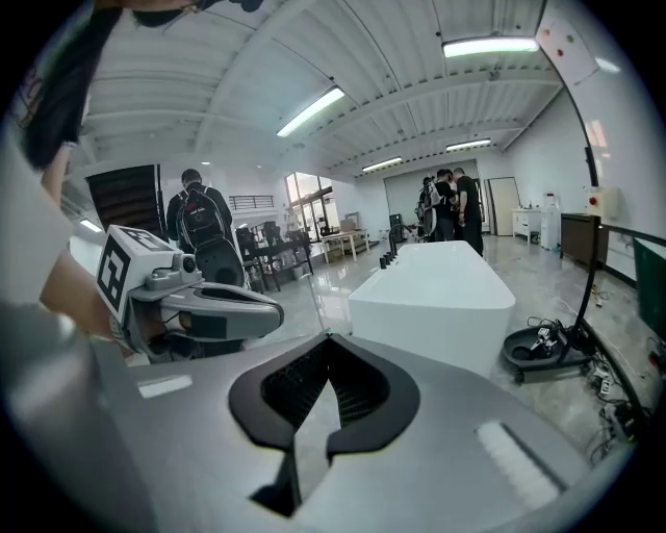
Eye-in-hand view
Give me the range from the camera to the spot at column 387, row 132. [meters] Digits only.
2.63
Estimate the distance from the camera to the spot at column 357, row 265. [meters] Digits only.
3.27
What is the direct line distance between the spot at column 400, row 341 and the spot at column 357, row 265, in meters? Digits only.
2.67
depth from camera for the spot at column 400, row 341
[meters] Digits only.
0.63
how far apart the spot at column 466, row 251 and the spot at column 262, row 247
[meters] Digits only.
2.88
